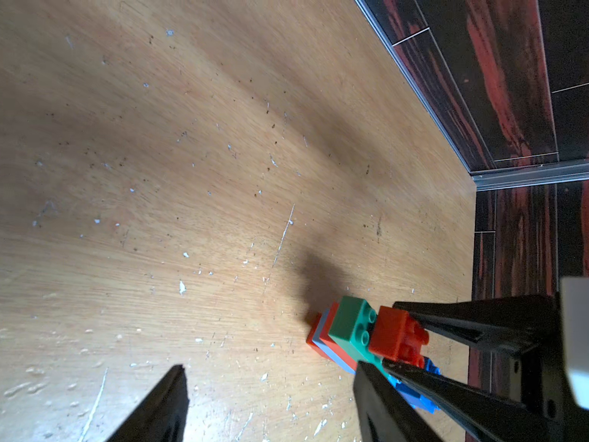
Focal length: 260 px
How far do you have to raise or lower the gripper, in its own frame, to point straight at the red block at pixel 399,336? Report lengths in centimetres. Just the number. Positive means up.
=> -5.4
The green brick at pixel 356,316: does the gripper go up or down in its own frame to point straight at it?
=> down
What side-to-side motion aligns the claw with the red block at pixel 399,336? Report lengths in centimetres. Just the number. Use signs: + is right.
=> 9.2
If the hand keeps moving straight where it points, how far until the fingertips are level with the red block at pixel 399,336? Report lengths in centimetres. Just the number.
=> 6.5
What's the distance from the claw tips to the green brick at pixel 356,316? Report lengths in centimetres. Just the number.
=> 12.0
